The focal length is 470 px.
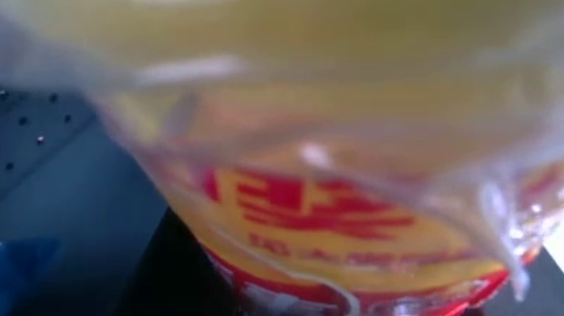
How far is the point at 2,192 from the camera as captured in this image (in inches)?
12.58

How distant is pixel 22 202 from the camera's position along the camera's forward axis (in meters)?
0.32

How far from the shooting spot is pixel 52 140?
33.8cm

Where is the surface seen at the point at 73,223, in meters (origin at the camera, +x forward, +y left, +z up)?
(0.313, 0.137, -0.043)

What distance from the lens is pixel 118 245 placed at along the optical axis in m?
0.31

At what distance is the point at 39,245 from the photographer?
0.30 meters

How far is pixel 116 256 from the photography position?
0.996 feet

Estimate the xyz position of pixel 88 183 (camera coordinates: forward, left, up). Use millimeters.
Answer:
(329, 135, -18)

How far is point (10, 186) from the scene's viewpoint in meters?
0.32

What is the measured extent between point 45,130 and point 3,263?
100mm

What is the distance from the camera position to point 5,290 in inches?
10.38

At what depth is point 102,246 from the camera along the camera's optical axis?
307 mm

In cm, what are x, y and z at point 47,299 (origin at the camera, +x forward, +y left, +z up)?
(28.8, 14.1, -8.5)
